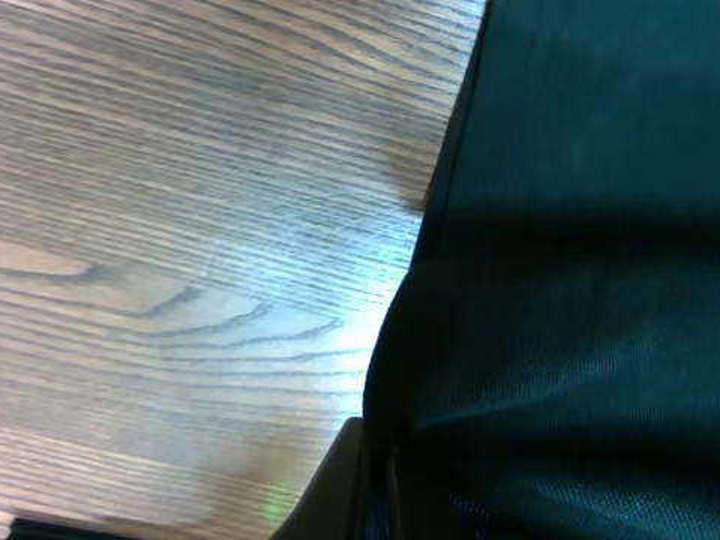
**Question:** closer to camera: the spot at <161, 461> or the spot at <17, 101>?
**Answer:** spot at <17, 101>

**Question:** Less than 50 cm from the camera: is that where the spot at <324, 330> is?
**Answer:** yes

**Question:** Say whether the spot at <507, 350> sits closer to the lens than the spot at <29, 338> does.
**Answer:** yes

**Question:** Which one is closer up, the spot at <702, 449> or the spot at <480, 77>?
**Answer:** spot at <480, 77>

